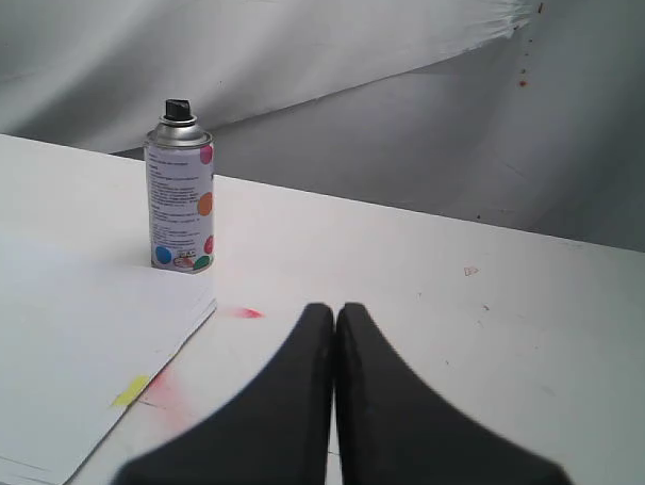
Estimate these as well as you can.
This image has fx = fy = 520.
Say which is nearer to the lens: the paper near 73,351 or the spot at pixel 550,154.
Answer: The paper near 73,351.
